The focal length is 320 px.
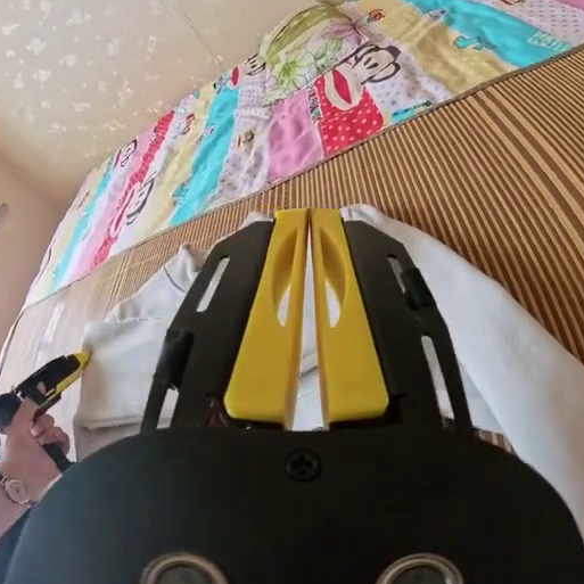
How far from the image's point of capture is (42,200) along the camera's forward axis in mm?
1599

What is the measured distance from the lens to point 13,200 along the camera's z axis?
56.30 inches

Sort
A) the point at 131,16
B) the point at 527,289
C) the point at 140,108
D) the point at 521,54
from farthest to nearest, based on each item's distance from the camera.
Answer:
the point at 140,108 > the point at 131,16 > the point at 521,54 > the point at 527,289

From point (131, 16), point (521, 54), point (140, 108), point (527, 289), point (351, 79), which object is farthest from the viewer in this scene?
point (140, 108)

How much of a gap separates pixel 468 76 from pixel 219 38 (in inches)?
39.95

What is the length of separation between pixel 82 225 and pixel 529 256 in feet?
4.462

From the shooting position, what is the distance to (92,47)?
0.913 meters

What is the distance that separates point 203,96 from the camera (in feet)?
3.362

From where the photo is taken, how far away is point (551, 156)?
0.839ft

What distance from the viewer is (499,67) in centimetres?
34.4

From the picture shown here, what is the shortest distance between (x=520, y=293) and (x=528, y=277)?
0.055 feet

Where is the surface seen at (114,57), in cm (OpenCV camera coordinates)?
(-77.2, -92.9, 96.4)

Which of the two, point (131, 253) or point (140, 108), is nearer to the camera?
point (131, 253)

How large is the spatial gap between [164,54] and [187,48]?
4.11 inches

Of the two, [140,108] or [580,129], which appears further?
[140,108]

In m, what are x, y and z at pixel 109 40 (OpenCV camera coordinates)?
(-0.775, -0.972, 0.897)

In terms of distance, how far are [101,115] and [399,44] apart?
1.381 m

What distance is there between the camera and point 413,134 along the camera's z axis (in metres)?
0.387

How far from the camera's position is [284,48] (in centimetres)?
72.6

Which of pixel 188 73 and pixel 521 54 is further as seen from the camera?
pixel 188 73

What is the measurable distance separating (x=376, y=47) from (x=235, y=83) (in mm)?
565

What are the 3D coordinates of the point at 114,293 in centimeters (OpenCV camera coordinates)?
(-37.7, 1.7, 62.9)

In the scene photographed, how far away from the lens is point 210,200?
23.97 inches
